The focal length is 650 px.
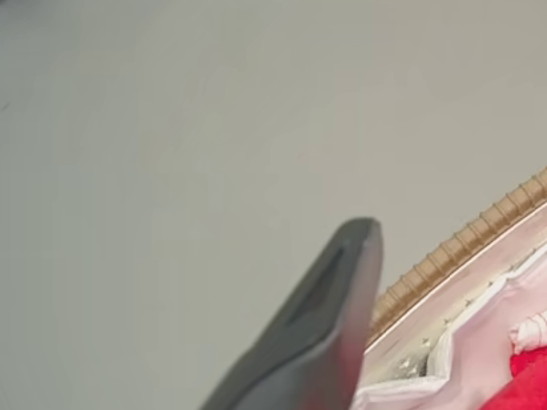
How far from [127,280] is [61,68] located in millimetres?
200

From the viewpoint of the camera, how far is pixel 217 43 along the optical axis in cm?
56.5

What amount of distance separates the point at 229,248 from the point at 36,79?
235mm

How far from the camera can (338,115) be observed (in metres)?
0.50

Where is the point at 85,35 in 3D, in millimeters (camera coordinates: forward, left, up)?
(612, 145, 137)

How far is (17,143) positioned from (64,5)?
0.13m

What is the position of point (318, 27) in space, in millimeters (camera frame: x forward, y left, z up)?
(539, -37, 140)

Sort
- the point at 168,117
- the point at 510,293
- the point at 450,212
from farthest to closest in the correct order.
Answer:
the point at 168,117 → the point at 450,212 → the point at 510,293

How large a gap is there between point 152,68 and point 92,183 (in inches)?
4.04

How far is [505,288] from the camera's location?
29.8cm

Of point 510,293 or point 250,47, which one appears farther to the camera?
point 250,47

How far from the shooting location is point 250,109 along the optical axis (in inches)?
20.79

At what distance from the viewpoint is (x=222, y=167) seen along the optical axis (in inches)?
20.30

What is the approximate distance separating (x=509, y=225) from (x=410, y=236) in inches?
5.85

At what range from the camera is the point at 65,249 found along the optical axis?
0.53 meters

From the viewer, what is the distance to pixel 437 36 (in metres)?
0.50

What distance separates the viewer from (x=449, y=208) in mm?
439

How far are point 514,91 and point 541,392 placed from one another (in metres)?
0.27

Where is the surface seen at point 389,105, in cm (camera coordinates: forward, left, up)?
(48.9, -8.4, 7.4)

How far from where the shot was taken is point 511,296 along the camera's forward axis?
0.30 meters

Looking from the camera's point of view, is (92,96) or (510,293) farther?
(92,96)

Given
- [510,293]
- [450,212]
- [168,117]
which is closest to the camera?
[510,293]
